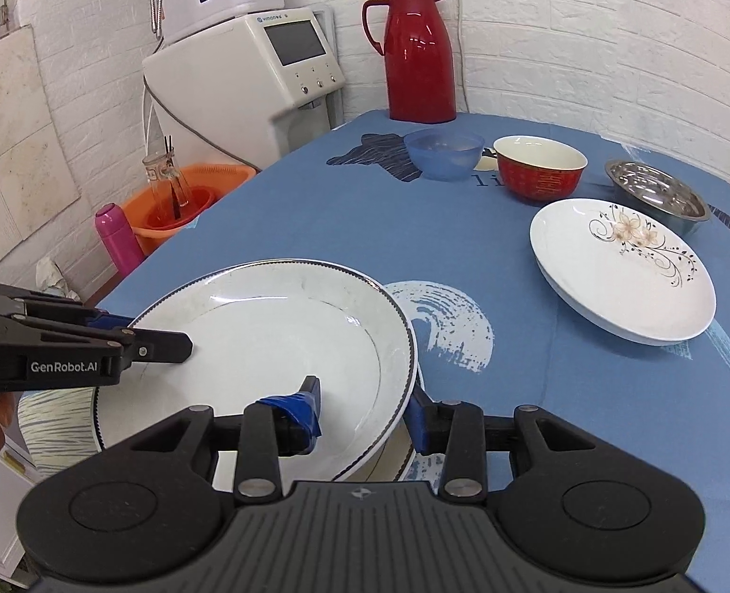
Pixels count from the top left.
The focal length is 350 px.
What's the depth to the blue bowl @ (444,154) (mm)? Roughly 372 mm.
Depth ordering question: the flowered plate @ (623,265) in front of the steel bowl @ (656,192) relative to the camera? Yep.
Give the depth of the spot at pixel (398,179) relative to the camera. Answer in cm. 42.1 cm.
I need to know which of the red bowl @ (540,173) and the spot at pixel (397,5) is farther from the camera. Farther: the spot at pixel (397,5)
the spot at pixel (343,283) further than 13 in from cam Nope.
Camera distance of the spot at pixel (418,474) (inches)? Roughly 6.0 in from the viewpoint.
